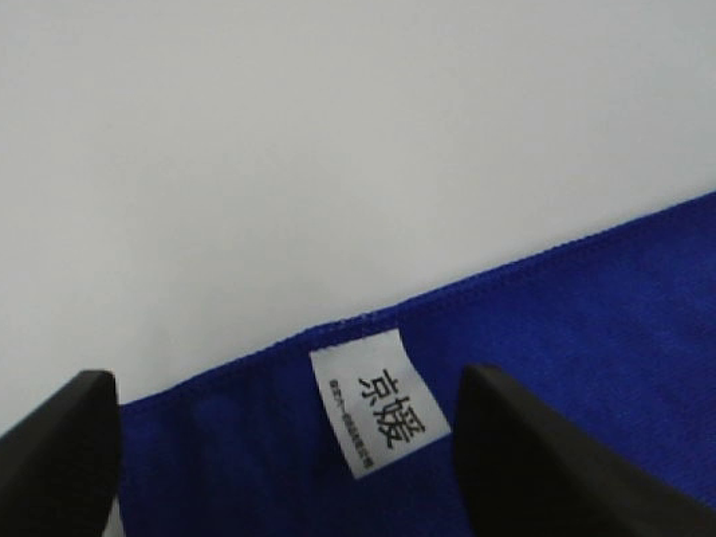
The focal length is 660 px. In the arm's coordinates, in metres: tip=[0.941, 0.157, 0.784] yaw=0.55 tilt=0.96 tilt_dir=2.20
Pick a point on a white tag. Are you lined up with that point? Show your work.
White tag: at (372, 402)
Going straight down, the gripper lands at: (299, 489)
Error right in the picture ≈ 0.019 m
Error up in the picture ≈ 0.022 m
Picture right, in the arm's axes = (cos(yaw), sin(yaw)) = (cos(0.55), sin(0.55)) = (0.853, 0.523)
Picture up, in the arm's axes = (-sin(yaw), cos(yaw)) = (-0.523, 0.853)
Move = error right × picture right + error up × picture up = 0.019 × (0.853, 0.523) + 0.022 × (-0.523, 0.853) = (0.005, 0.029) m
Goal = tip + move = (0.941, 0.157) + (0.005, 0.029) = (0.946, 0.186) m
Length of the move = √(0.005² + 0.029²) = 0.029 m
Lined up (within 0.02 m)? 0.029 ≥ 0.02, so no
